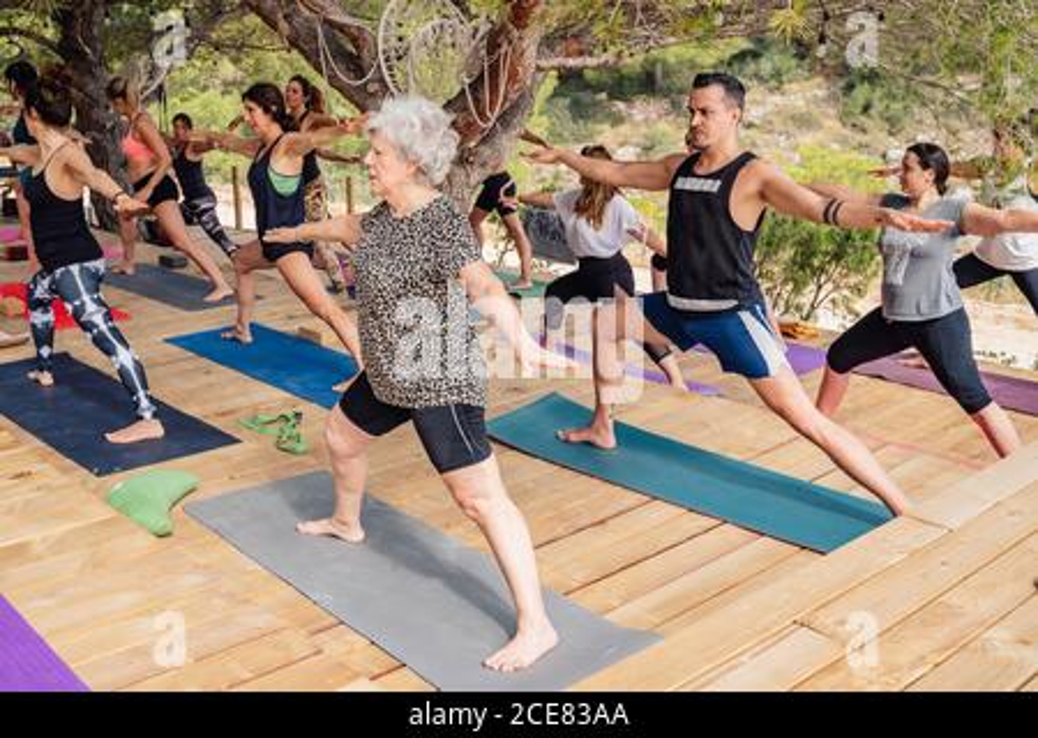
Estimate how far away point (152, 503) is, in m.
4.219
